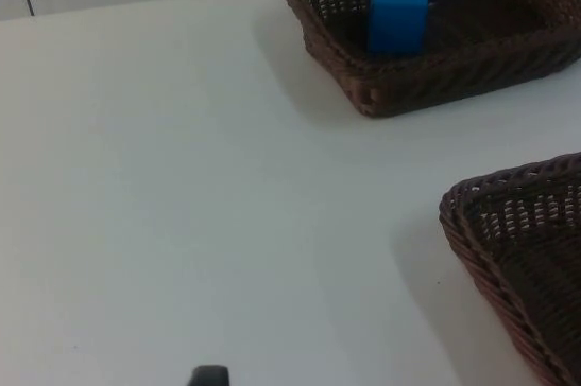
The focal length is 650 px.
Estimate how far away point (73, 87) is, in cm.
64.3
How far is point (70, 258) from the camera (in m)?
0.503
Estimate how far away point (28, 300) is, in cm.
47.9
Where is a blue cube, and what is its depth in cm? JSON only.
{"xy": [397, 16], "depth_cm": 59.6}
